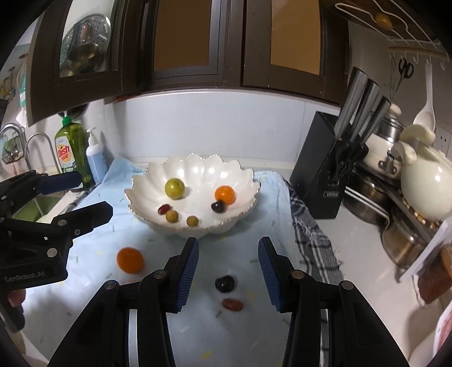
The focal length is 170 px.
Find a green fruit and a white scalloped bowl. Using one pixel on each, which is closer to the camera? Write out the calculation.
Green fruit: pixel (175, 187), depth ≈ 37.5 cm
White scalloped bowl: pixel (201, 175), depth ≈ 46.1 cm
Comparison: 37.5 < 46.1
Closer to the camera: green fruit
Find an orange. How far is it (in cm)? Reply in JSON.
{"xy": [129, 259], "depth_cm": 22.5}
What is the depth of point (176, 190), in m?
0.377
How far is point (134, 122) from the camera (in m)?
0.421
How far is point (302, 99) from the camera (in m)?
0.414
